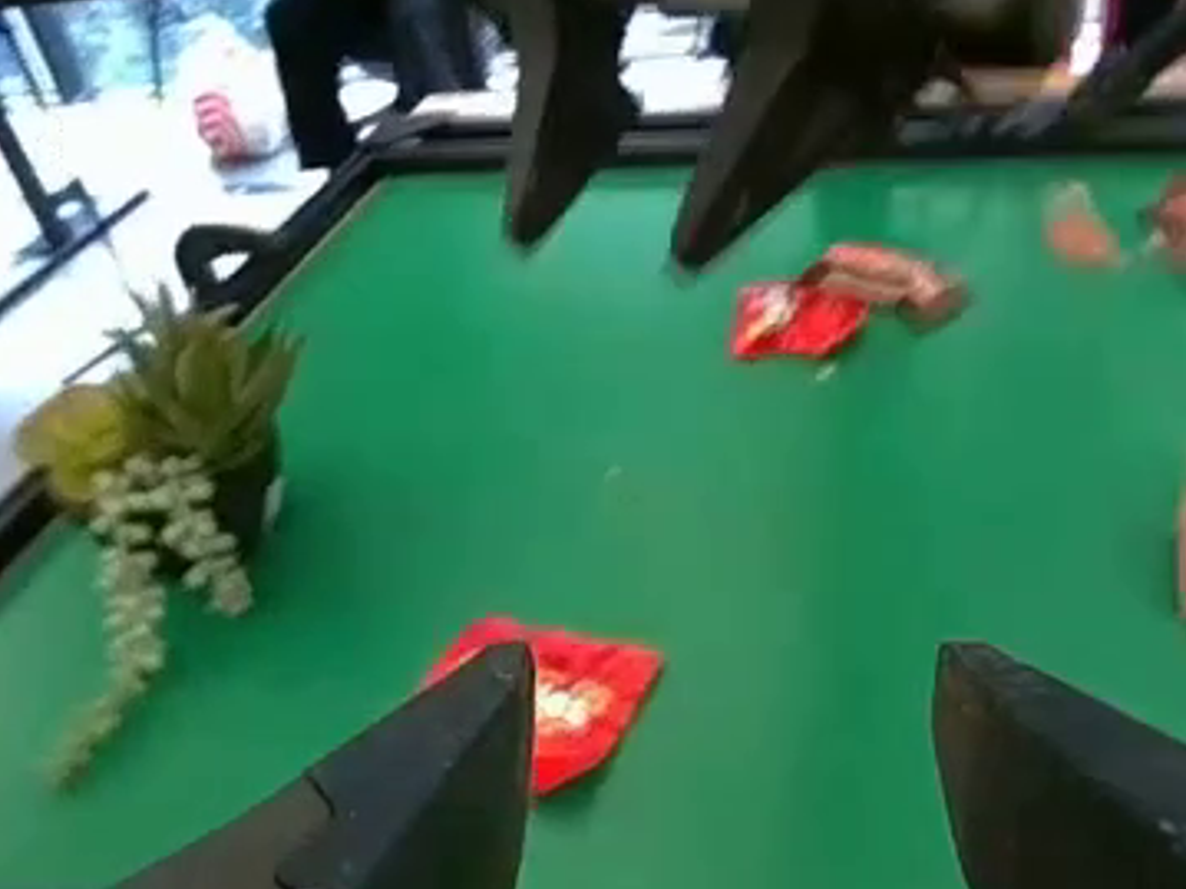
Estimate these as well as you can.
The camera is 313 millimeters above the table.
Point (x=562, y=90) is 212 millimeters above the table.
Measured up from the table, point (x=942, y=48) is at 215 millimeters.
